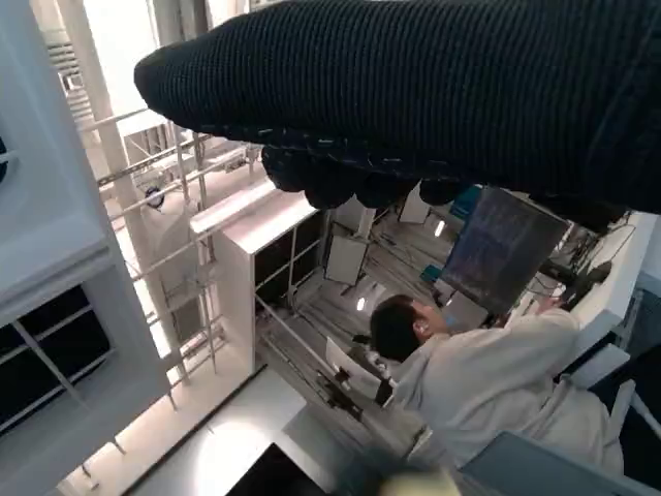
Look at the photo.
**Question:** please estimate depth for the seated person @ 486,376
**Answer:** Approximately 37.1 inches

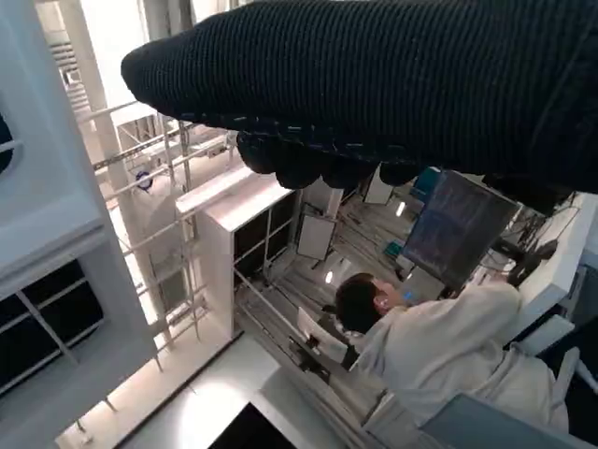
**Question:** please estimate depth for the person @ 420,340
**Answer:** Approximately 40.4 inches

